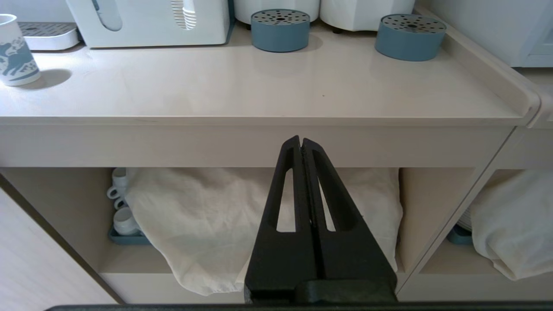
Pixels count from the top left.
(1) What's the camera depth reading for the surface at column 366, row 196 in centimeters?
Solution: 68.5 centimetres
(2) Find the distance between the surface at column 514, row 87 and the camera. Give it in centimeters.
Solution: 39.5 centimetres
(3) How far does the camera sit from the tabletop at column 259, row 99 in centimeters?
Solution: 42.0 centimetres
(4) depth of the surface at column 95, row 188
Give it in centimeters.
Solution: 71.2 centimetres
